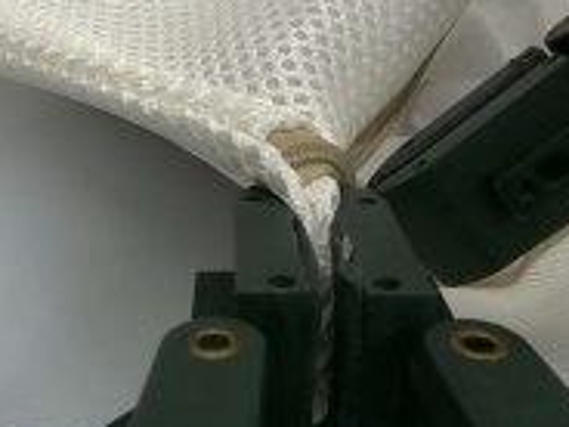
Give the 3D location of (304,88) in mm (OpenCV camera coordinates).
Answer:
(4, -24, 126)

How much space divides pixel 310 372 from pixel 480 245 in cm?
5.1

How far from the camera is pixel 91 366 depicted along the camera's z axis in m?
0.172

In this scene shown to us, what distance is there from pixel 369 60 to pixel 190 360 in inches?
3.70

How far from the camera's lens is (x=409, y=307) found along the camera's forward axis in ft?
0.247

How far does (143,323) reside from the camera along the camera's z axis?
0.611 feet

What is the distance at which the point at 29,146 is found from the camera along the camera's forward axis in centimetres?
22.2

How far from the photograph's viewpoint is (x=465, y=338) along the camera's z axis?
0.072 metres

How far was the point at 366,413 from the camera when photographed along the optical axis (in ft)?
0.256

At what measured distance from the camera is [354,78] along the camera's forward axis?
0.455 ft

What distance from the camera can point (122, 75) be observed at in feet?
0.405

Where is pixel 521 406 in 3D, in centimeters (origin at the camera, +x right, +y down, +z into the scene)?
(2.1, 1.7, 6.2)

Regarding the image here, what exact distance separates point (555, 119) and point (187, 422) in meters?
0.082

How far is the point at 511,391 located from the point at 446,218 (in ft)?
0.190

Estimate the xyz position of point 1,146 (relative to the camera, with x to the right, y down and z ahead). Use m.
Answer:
(-0.094, -0.022, 0.218)

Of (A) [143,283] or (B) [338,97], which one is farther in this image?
(A) [143,283]

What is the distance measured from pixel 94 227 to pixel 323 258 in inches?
5.06

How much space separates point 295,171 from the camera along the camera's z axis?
0.102 metres
